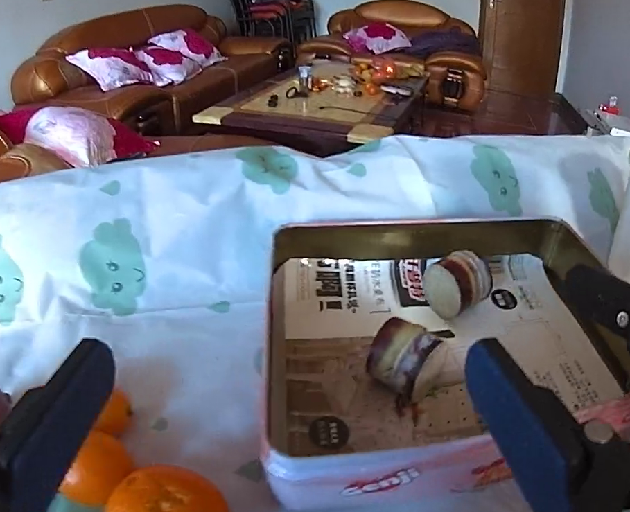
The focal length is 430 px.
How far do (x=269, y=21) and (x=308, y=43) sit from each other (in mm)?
606

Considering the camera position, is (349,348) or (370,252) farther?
(370,252)

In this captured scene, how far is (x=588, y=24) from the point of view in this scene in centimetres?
279.6

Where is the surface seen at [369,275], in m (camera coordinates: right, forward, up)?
(0.035, 0.271, -0.013)

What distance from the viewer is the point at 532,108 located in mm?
3550

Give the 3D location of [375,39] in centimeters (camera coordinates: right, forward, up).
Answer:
(51.9, 313.2, 175.6)

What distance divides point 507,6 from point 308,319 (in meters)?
4.417

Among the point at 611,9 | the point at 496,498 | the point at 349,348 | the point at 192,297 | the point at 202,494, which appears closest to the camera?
the point at 202,494

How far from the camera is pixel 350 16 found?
3.471 metres

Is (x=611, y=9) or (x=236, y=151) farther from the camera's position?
(x=611, y=9)

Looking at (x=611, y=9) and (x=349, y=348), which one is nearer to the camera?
(x=349, y=348)

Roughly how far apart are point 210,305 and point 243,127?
4.529 feet

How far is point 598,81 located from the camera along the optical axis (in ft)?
8.889

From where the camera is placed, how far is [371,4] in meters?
3.426

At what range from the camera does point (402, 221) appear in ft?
0.837

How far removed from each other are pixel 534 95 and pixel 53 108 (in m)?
4.327

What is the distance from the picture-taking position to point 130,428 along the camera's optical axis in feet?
0.596

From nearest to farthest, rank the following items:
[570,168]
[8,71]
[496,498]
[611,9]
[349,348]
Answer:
1. [496,498]
2. [349,348]
3. [570,168]
4. [8,71]
5. [611,9]

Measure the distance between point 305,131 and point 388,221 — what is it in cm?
126.8

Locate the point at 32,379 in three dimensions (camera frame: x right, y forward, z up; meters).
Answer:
(-0.160, 0.197, -0.075)

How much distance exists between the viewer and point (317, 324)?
24.5 centimetres

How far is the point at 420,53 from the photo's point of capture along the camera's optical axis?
310.0cm

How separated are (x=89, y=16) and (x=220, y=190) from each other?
301.5cm
